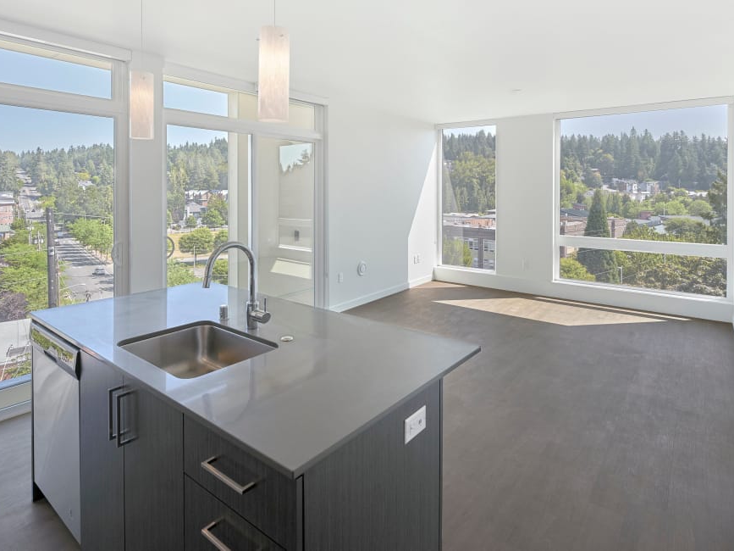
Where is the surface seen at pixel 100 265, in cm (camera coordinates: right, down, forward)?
(-201, -7, 369)

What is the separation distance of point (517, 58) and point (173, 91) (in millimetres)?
2841

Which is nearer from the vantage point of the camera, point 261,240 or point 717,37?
point 717,37

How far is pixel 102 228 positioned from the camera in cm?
368

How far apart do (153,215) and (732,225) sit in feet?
19.6

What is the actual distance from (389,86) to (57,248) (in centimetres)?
332

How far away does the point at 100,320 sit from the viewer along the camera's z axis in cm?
209

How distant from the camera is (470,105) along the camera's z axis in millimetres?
6046

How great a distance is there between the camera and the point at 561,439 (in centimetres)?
282

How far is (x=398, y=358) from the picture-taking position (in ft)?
5.45

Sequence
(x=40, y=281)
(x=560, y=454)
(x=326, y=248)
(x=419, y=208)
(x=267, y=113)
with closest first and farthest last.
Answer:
(x=267, y=113), (x=560, y=454), (x=40, y=281), (x=326, y=248), (x=419, y=208)

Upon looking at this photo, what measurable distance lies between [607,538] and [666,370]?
7.91 feet

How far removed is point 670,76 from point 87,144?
5031mm

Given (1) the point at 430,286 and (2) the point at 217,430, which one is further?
(1) the point at 430,286

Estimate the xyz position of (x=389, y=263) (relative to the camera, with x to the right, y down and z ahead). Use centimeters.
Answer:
(31, -17, 678)

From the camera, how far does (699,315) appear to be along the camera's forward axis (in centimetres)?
558

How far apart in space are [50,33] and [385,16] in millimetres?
2209

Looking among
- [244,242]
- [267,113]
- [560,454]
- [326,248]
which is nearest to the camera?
[267,113]

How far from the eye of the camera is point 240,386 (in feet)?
4.65

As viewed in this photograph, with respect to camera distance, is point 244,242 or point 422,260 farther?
point 422,260

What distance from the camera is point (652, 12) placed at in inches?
117

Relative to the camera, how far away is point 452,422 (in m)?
3.05

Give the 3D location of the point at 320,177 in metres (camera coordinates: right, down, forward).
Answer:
(-0.53, -1.11, 5.54)
